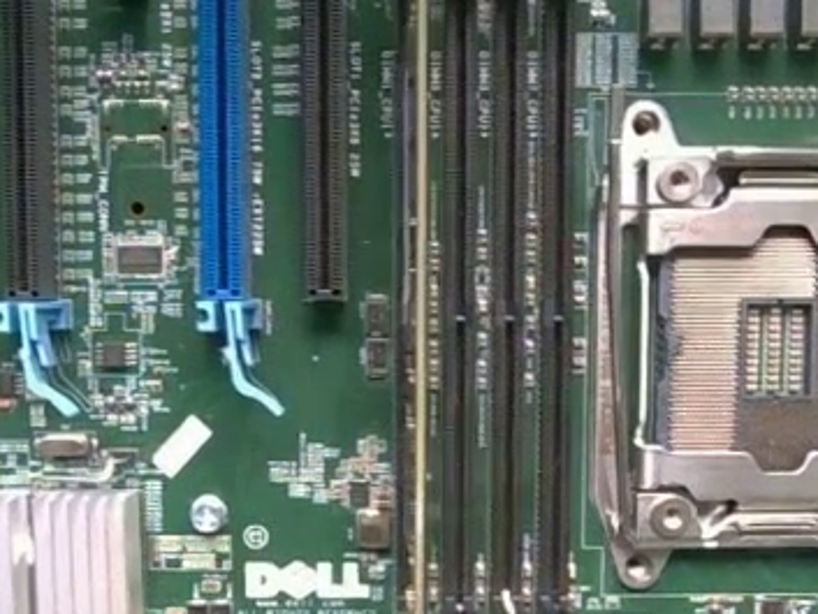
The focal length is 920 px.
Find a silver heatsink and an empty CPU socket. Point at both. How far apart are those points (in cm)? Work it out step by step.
Silver heatsink: at (31, 587), depth: about 19.0 cm
Empty CPU socket: at (779, 339), depth: about 19.2 cm
Difference across the image: about 16.6 cm
Depth difference = 19.2 - 19.0 = 0.2 cm
Distance = sqrt(difference across the image^2 + depth difference^2) = sqrt(16.6^2 + 0.2^2) = 16.6 cm
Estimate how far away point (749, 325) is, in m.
0.192
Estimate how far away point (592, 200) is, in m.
0.192
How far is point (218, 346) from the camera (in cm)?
19.5
